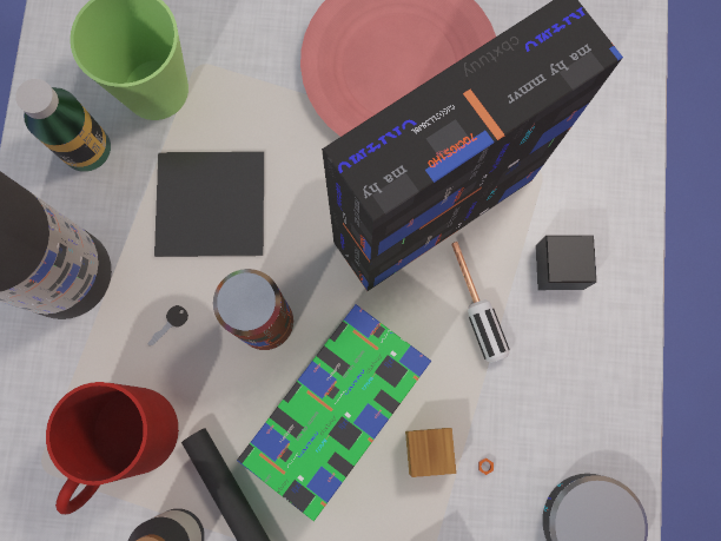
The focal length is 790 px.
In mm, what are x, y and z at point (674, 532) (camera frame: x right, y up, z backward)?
(567, -472, -1429)

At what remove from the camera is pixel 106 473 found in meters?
0.673

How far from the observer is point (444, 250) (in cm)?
75.6

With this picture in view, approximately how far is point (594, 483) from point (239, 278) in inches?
13.85

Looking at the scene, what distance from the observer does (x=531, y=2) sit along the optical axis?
2.639ft

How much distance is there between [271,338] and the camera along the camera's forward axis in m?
0.666

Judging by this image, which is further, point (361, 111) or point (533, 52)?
point (361, 111)

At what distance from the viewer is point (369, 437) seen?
65.9cm

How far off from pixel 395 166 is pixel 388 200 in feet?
0.073

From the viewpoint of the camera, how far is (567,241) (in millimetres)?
714

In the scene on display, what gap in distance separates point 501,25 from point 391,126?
36.5 centimetres

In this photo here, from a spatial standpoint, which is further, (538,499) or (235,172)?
(235,172)

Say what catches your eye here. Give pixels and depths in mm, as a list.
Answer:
- cup (132, 51): 762 mm
- cube (566, 262): 710 mm
- box (463, 139): 493 mm
- key (172, 321): 739 mm

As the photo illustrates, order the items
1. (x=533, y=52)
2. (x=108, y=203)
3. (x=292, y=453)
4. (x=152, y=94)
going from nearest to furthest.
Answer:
(x=533, y=52) → (x=292, y=453) → (x=152, y=94) → (x=108, y=203)

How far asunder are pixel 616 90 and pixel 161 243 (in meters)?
0.471

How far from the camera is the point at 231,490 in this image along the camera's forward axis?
691 millimetres

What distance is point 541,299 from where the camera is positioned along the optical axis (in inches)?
29.45

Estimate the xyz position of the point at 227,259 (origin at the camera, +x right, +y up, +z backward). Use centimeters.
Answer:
(-12.6, 1.0, -75.3)
